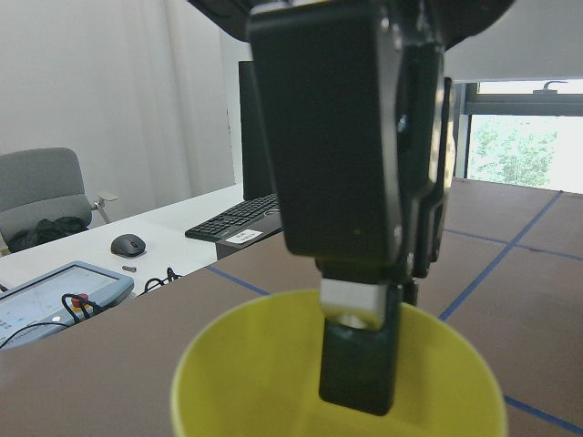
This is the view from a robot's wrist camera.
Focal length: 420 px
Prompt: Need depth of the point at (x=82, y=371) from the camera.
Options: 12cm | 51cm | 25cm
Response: 51cm

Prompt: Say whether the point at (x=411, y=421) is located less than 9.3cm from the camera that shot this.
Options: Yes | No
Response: No

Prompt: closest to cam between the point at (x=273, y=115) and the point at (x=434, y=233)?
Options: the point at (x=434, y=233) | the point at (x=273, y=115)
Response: the point at (x=273, y=115)

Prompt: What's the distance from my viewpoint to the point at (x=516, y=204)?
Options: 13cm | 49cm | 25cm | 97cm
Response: 97cm

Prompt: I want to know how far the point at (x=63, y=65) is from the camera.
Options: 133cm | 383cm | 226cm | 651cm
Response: 226cm

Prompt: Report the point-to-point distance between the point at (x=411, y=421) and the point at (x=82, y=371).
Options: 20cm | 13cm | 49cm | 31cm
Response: 49cm

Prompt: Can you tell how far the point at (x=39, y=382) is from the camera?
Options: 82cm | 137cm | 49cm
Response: 49cm

